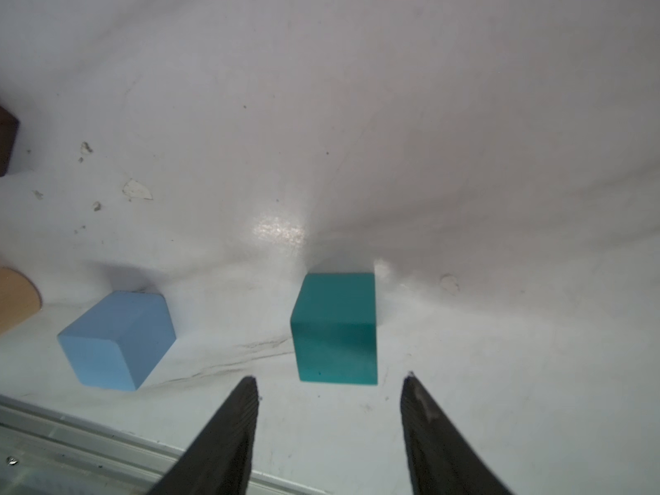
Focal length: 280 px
Operator: Tell me the distance from the camera to the teal cube at 335,328. Measure in centimeters.
Robot: roughly 10.0 cm
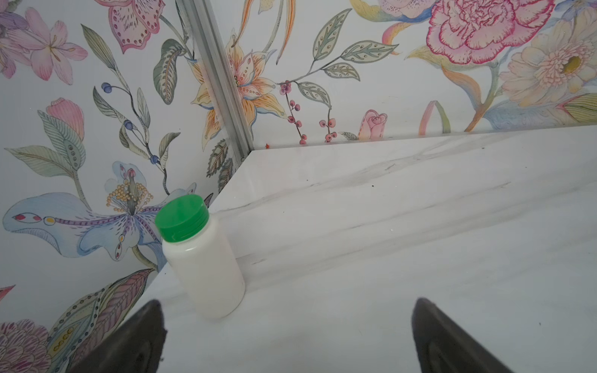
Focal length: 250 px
Operator: Tell me the distance from the camera to the spot at pixel 579,101. Measure in centimeters.
Robot: roughly 39.4 cm
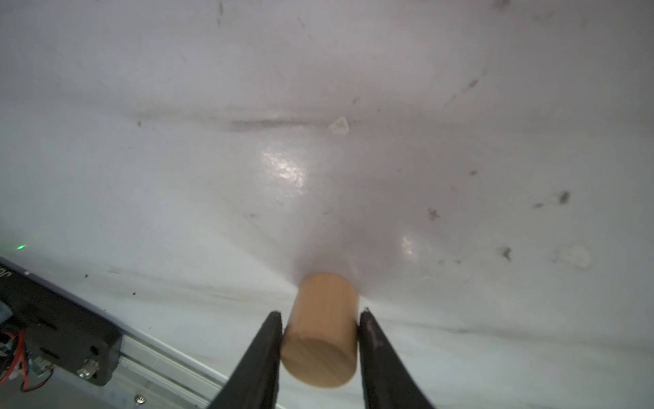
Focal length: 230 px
Operator: Tell me the distance from the camera to the spot at pixel 139,156. Measure in centimeters.
Robot: roughly 9.7 cm
